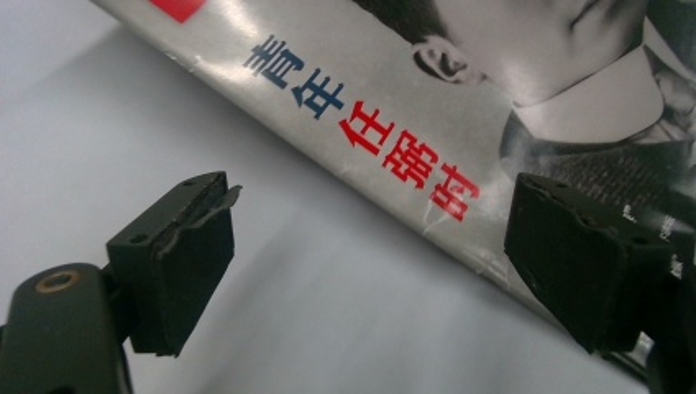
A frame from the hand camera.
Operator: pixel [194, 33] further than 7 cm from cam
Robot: Yes.
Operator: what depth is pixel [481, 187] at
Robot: 11.9 cm.
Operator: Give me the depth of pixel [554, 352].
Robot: 12.5 cm.
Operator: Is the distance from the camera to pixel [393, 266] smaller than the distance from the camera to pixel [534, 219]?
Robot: No.
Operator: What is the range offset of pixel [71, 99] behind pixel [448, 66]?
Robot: 2.1 cm.
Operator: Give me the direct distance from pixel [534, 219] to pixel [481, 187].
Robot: 3.9 cm.
